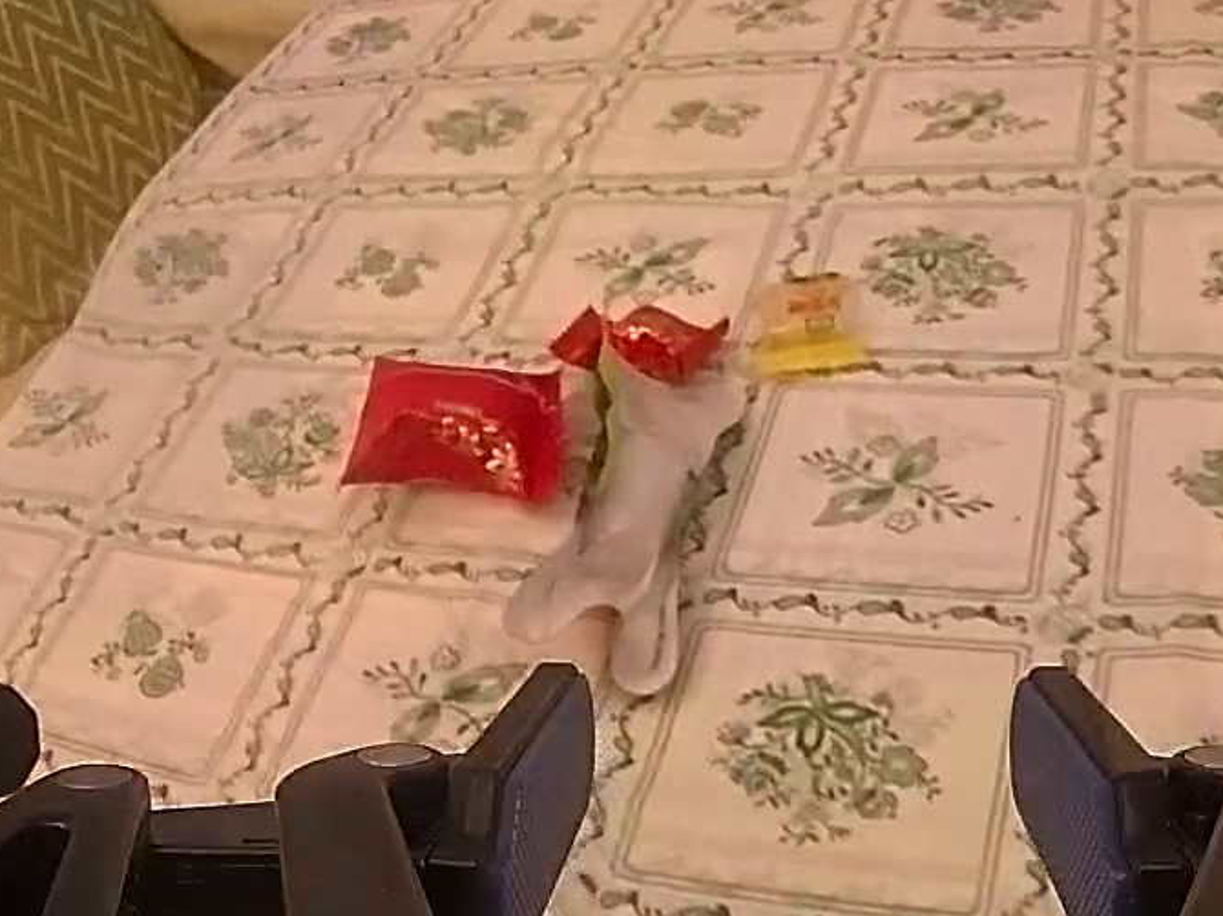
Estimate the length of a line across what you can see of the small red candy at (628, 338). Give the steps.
Real size ~ 4.7 cm
Edge pixels: (564, 327), (713, 353)
Apparent size = sqrt((713 - 564)**2 + (353 - 327)**2) = 151 px
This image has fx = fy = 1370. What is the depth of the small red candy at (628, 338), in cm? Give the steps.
Distance from the camera = focal length * real size / apparent size = 1370 * 4.7 / 151 = 42.6 cm
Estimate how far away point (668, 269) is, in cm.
45.8
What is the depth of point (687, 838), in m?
0.298
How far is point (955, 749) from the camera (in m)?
0.305
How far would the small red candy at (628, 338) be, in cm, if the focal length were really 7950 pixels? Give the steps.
Distance from the camera = focal length * real size / apparent size = 7950 * 4.7 / 151 = 247.5 cm
